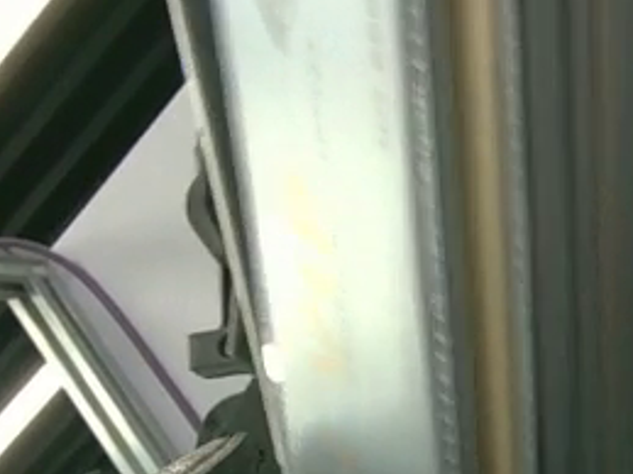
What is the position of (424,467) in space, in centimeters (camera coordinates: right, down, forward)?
(1.2, 2.5, 11.5)

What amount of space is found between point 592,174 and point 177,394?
2.534 feet

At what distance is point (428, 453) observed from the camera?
11.3 centimetres

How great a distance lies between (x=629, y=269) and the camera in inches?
3.95

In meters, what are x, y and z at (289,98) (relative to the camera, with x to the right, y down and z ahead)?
(-0.002, -0.016, 0.128)

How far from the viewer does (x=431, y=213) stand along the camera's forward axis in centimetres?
10.4

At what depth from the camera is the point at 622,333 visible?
0.334 ft

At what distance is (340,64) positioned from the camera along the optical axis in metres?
0.114

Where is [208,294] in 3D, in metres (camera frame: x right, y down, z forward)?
(-0.075, 0.044, 0.830)

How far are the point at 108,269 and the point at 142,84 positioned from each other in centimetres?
189.3

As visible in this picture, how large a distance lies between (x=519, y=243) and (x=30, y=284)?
0.836 meters

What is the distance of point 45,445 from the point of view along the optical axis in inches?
151.53

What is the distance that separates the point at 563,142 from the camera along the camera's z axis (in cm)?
9.7

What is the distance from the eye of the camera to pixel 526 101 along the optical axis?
0.096 meters

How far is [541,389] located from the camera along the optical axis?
0.338 ft

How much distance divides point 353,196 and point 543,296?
1.06 inches
